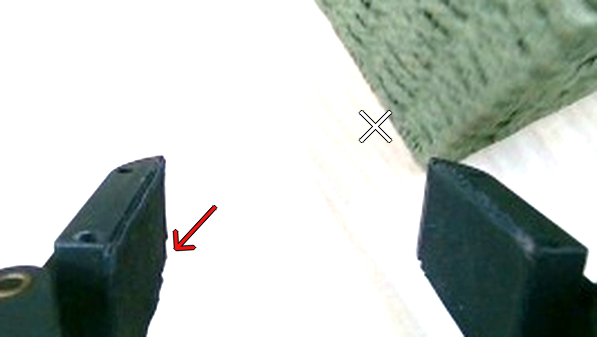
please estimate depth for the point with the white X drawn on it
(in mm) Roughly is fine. 208 mm
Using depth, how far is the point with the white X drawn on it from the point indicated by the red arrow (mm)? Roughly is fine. 97 mm
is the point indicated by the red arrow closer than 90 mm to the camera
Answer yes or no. no
